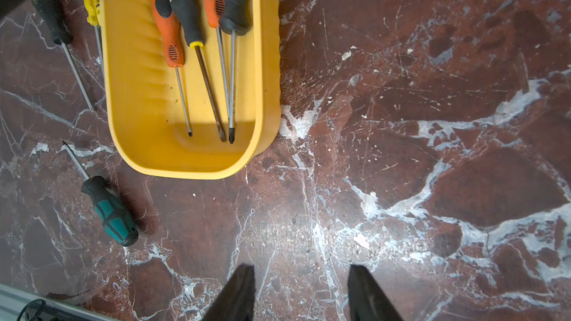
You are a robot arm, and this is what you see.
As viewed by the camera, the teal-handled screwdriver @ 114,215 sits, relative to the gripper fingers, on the left.
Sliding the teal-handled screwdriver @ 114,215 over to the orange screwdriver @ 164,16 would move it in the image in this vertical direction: up.
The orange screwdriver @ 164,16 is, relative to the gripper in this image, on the left.
